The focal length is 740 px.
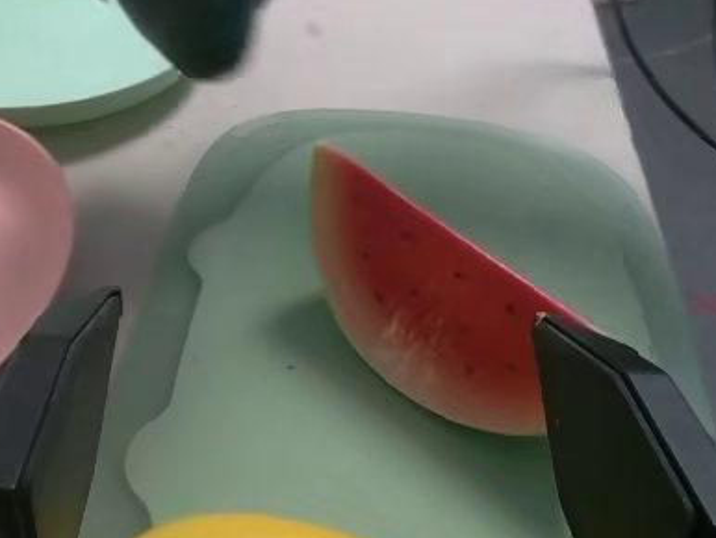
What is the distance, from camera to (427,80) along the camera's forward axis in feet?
1.379

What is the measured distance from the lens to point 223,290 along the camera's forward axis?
11.81 inches

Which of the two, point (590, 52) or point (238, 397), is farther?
point (590, 52)

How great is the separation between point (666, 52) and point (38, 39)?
1877 millimetres

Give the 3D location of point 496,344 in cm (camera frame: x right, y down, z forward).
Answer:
(4.2, 2.4, 23.6)

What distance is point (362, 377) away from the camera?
0.278 metres

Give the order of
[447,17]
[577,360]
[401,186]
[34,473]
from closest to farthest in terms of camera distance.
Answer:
[34,473], [577,360], [401,186], [447,17]

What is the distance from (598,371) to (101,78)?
0.348 meters

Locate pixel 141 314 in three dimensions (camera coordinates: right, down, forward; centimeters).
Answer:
(-8.8, 1.8, 28.8)

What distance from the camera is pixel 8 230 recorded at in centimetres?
30.5

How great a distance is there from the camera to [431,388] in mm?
253

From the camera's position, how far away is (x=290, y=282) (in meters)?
0.306

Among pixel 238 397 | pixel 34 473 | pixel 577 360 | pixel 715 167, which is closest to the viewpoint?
pixel 34 473

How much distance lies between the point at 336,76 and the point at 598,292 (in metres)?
0.189

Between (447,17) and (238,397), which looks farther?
(447,17)

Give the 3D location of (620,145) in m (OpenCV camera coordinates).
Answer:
(0.132, -0.062, 0.392)

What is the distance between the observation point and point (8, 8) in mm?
423

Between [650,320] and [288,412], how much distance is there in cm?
15.2

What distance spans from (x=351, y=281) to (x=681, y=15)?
2151 millimetres

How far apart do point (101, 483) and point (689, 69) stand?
78.08 inches

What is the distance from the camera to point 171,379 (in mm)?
268

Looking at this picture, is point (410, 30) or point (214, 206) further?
point (410, 30)

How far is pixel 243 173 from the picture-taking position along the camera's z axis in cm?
35.1
